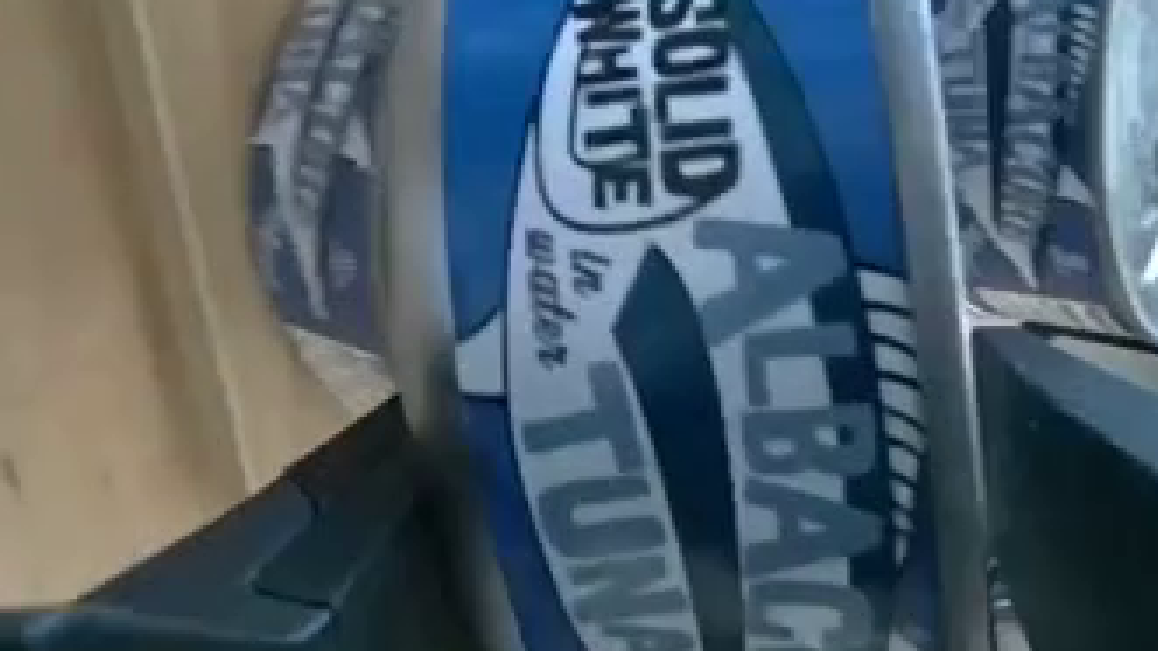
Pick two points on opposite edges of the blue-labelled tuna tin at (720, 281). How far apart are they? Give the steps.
True size: about 4.1 cm
Edges: (389, 320), (952, 254)
Size in pixels = sqrt((952 - 389)^2 + (320 - 254)^2) = 567 px
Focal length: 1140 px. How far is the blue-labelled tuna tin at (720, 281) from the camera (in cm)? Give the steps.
Depth = focal length * true size / size in pixels = 1140 * 4.1 / 567 = 8.2 cm
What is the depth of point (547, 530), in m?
0.083
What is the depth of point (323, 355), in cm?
13.9
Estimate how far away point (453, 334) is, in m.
0.082
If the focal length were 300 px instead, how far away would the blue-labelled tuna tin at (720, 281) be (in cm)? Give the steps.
Depth = focal length * true size / size in pixels = 300 * 4.1 / 567 = 2.2 cm
